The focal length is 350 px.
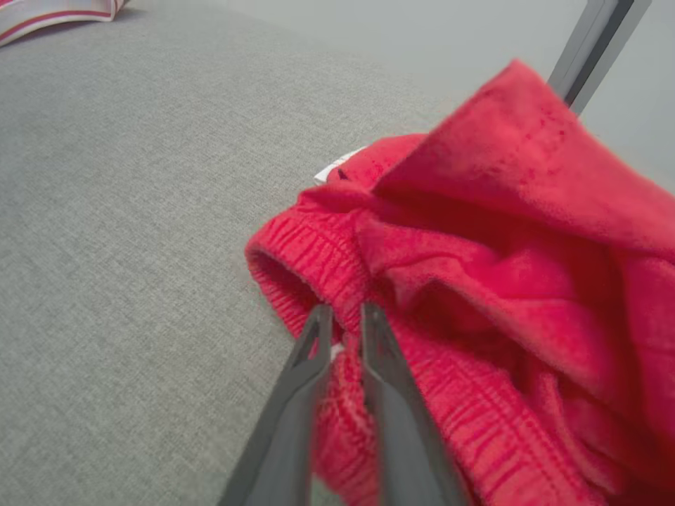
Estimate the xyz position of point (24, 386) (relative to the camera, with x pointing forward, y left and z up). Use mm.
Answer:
(119, 113, -48)

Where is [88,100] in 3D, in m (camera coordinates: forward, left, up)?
(0.230, 0.162, 0.099)

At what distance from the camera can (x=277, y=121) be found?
0.23m

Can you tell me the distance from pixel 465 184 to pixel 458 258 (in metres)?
0.02

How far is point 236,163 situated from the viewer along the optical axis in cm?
19.5

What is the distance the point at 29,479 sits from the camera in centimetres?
10.2

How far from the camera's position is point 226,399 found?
0.12 metres

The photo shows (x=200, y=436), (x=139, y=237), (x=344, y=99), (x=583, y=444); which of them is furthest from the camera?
(x=344, y=99)

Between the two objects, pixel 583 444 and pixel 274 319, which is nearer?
pixel 583 444

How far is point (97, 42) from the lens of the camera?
0.963ft

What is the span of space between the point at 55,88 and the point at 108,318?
0.663 ft

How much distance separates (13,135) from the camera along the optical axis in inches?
8.02

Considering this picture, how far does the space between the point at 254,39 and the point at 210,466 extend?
0.35 metres

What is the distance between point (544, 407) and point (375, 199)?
0.08m

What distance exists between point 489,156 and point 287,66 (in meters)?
0.25

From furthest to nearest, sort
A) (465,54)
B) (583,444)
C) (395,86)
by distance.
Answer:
(465,54) → (395,86) → (583,444)

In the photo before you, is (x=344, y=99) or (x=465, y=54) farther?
(x=465, y=54)

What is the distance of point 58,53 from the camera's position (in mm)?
278

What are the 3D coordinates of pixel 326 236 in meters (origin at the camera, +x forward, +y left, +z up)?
(0.116, 0.004, 0.005)

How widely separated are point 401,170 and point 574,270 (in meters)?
0.06

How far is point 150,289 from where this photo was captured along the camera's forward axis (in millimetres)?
142

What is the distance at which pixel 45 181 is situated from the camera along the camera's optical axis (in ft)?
0.59
